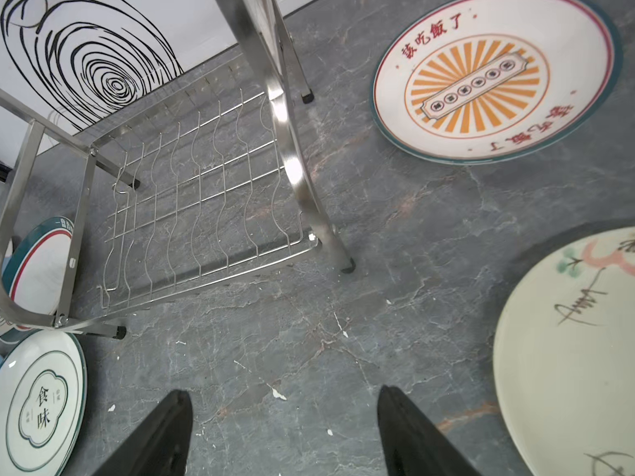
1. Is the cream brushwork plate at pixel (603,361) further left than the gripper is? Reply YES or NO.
NO
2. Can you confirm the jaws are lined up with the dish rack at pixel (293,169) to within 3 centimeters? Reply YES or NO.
NO
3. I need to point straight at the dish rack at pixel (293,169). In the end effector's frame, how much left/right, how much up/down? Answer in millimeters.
8 millimeters to the right / 50 millimeters up
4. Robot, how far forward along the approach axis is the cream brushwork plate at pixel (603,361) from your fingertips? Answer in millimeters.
About 68 millimeters
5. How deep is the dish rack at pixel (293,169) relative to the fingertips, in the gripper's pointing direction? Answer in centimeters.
About 10.8 centimeters
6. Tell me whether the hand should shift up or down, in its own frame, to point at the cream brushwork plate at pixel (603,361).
Down
